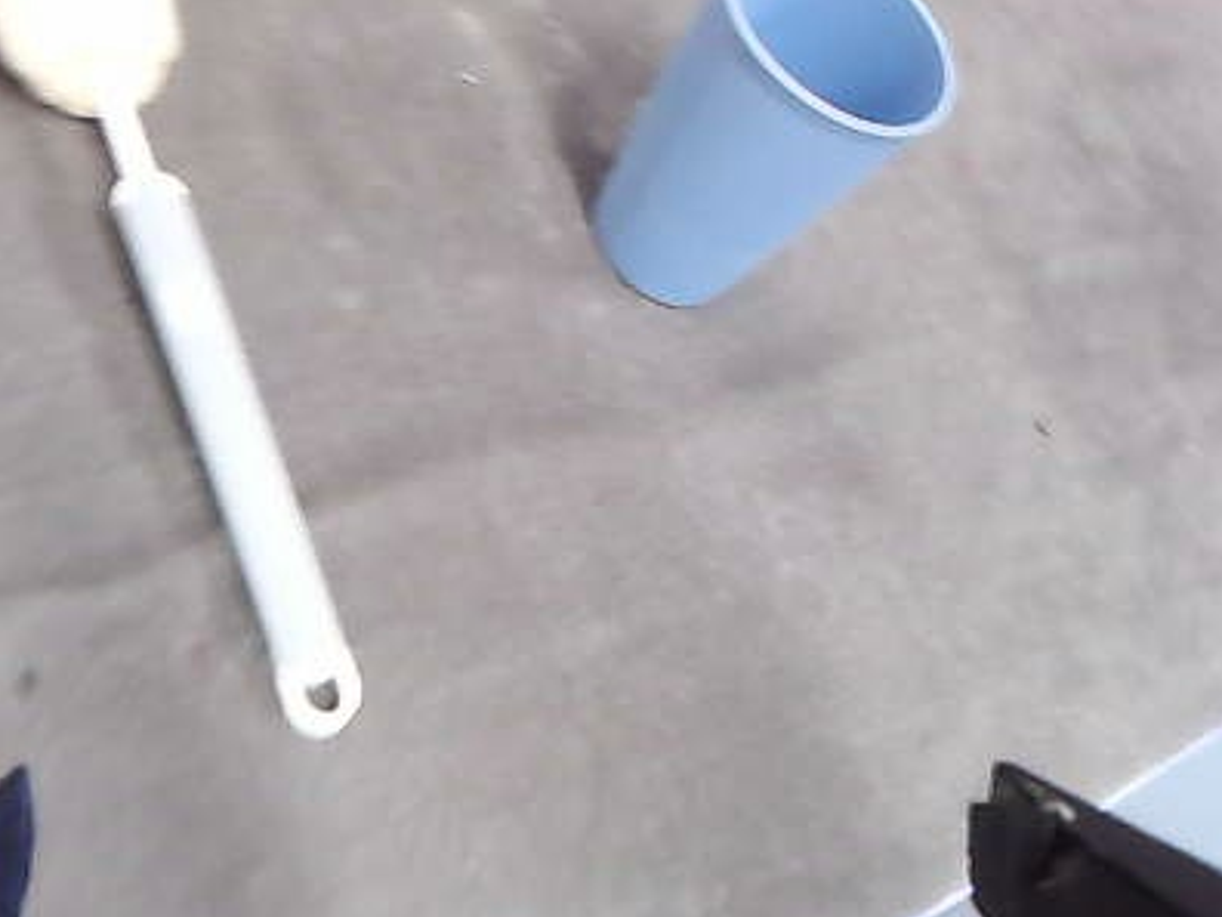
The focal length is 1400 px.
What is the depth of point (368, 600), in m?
0.380
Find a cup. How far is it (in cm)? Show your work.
Pixel: (828, 35)
Opposite edges: (661, 72), (863, 179)
Size in pixels = sqrt((863 - 661)^2 + (179 - 72)^2) = 229 px
Actual size ≈ 6.8 cm
Depth = focal length * actual size / size in pixels = 1400 * 6.8 / 229 = 41.6 cm
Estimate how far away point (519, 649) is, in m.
0.393
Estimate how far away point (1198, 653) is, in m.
0.515
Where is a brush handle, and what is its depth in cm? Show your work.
Pixel: (319, 683)
Opposite edges: (142, 170), (336, 734)
Size in pixels = sqrt((336 - 142)^2 + (734 - 170)^2) = 596 px
Actual size ≈ 16.6 cm
Depth = focal length * actual size / size in pixels = 1400 * 16.6 / 596 = 39.0 cm
